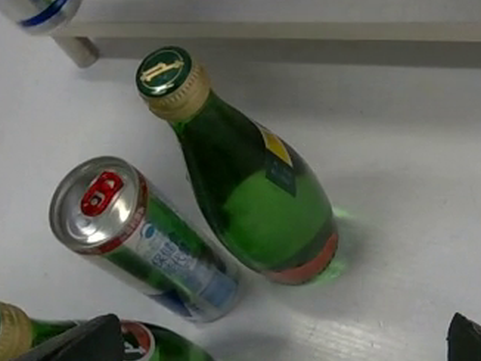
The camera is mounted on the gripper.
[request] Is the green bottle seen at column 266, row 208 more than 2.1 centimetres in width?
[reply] Yes.
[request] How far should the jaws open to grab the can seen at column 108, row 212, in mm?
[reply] About 46 millimetres.
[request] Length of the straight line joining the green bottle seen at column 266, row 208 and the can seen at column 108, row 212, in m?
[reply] About 0.077 metres.
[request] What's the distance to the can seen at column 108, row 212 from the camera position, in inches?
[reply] About 11.1 inches.
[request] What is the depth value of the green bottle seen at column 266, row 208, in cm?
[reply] About 29.2 centimetres.
